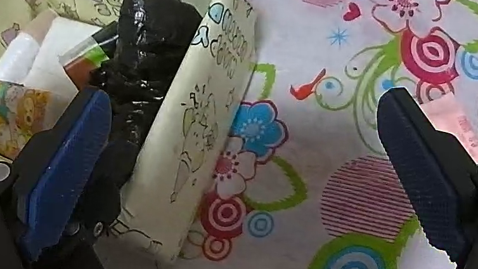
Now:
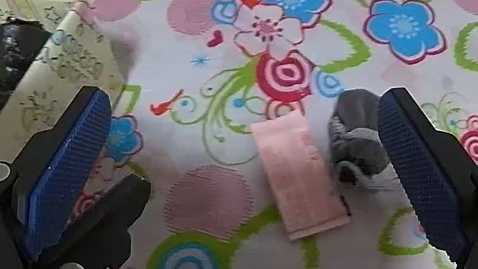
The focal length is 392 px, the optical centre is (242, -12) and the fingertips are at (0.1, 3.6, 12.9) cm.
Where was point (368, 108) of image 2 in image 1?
out of view
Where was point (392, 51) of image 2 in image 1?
out of view
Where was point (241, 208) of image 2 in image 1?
[403, 203]
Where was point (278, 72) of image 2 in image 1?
[424, 51]
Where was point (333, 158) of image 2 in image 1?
out of view
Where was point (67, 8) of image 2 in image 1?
out of view
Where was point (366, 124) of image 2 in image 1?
out of view
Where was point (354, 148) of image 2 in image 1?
out of view
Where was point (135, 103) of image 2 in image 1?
[271, 86]
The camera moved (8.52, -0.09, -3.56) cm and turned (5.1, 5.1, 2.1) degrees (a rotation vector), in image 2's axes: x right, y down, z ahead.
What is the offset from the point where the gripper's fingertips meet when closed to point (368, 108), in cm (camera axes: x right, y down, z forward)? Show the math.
In image 1: out of view, so can't triangulate
Depth ≈ 23.9 cm
Right of the camera ≈ 8.3 cm
Down from the camera ≈ 7.9 cm
From the fingertips = (right, down, depth) − fingertips = (8.3, 7.9, 23.9) − (0.1, 3.6, 12.9) = (8.2, 4.3, 11.0) cm
Between the fingers? no
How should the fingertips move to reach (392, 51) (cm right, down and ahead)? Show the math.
In image 1: out of view, so can't triangulate
Depth ≈ 32.0 cm
Right of the camera ≈ 13.1 cm
Down from the camera ≈ 5.5 cm
From the fingertips = (right, down, depth) − fingertips = (13.1, 5.5, 32.0) − (0.1, 3.6, 12.9) = (13.0, 1.9, 19.1) cm
Between the fingers? no
